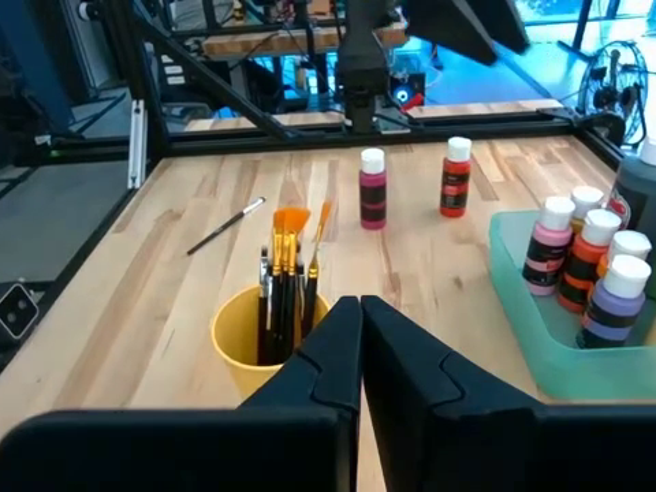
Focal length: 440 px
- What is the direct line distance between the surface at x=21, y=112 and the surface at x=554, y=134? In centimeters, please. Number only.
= 90.4
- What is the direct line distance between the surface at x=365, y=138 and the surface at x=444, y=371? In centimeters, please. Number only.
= 72.9
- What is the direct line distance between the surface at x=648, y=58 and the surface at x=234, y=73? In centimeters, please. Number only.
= 366.6
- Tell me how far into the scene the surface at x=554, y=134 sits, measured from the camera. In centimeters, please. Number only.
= 75.3
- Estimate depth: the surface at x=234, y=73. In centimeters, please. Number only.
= 165.5
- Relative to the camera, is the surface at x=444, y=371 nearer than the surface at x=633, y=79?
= Yes
